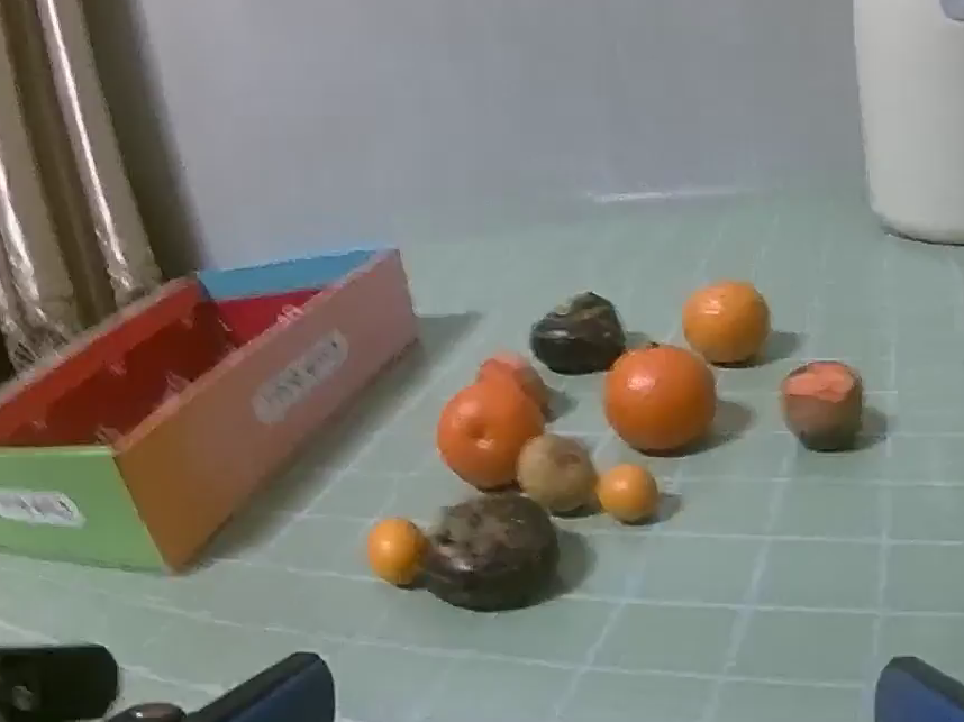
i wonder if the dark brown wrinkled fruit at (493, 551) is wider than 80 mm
no
